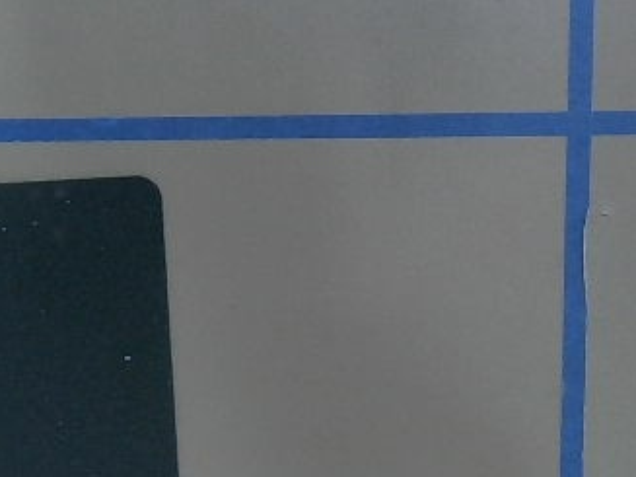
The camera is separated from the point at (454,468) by 0.39 meters.
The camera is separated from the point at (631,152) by 0.37 meters.
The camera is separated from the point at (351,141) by 0.39 meters.
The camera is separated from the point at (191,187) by 0.40 meters.
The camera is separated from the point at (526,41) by 0.38 meters.
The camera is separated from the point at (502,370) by 0.38 meters.
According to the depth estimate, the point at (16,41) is 0.40 meters from the camera.
